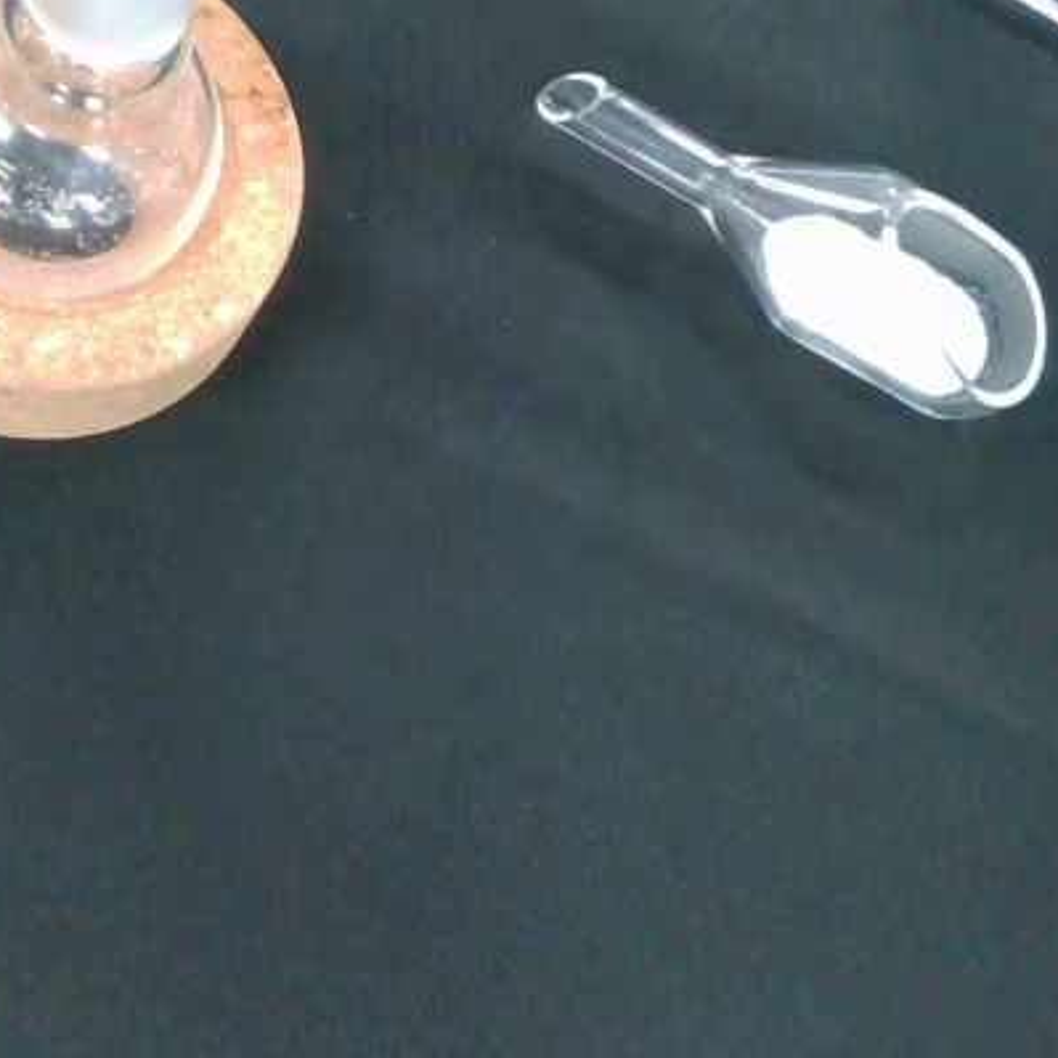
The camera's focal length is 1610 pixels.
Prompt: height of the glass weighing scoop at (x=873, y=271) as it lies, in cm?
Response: 2.3 cm

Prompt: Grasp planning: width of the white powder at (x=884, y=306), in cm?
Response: 2.1 cm

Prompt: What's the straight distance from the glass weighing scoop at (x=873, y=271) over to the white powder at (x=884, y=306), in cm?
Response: 0.7 cm

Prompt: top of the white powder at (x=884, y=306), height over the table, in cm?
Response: 1.5 cm

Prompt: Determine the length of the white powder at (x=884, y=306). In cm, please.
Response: 5.0 cm

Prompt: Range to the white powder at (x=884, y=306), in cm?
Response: 31.0 cm

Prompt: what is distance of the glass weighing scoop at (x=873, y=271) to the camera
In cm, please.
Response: 30.7 cm

